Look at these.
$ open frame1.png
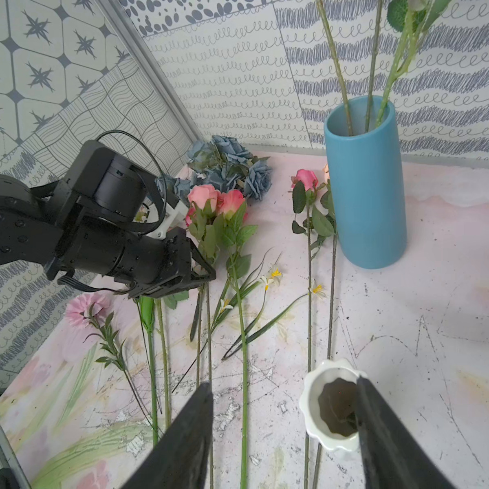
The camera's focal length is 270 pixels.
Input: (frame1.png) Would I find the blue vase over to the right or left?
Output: right
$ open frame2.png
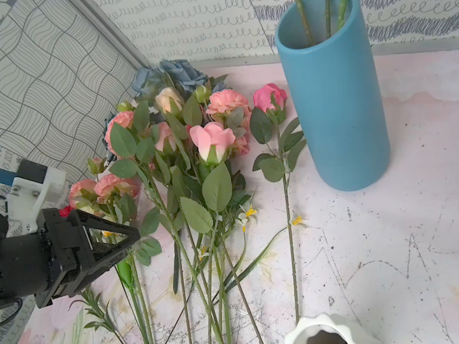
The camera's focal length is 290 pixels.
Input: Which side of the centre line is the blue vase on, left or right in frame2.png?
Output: right
